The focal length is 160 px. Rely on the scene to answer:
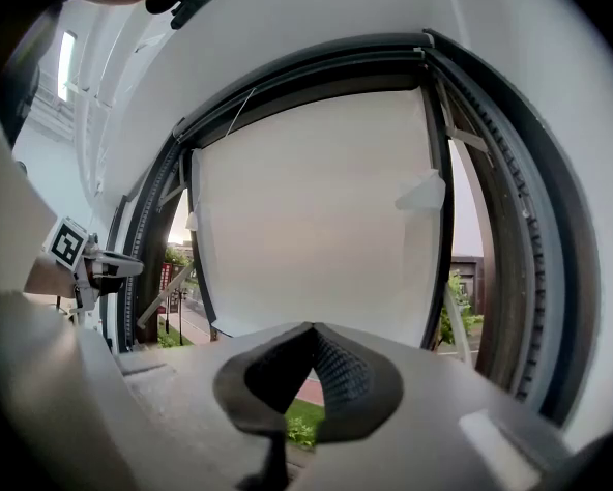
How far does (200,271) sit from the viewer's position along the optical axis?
0.580 metres

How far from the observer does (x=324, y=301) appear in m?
0.412

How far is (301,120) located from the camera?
36.3cm

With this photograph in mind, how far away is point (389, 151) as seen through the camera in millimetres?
294

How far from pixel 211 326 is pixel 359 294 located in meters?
0.668

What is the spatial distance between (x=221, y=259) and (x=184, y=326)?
721.8cm

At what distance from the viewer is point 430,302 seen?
0.289m

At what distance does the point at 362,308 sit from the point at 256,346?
1.183ft

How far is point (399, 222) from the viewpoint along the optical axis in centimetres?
30.8

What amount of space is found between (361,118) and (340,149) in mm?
99

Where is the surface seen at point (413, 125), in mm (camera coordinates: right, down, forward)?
(243, -276, 260)

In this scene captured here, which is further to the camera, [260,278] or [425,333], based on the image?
[260,278]

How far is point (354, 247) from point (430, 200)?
191 mm

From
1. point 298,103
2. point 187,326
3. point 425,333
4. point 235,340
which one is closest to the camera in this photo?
point 235,340

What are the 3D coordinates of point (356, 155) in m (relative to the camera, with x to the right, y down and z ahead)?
(0.116, -0.210, 0.325)

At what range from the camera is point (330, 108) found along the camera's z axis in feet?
1.077

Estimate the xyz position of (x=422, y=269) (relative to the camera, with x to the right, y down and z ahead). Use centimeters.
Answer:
(26.0, 5.5, 29.6)

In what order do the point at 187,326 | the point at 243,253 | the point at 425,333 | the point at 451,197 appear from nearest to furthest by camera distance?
the point at 451,197
the point at 425,333
the point at 243,253
the point at 187,326

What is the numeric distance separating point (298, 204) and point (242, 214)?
7.84 inches

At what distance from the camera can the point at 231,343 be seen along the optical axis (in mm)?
69

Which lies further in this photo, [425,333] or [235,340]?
[425,333]

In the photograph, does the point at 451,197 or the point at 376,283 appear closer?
the point at 451,197

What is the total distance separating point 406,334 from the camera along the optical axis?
0.325 m
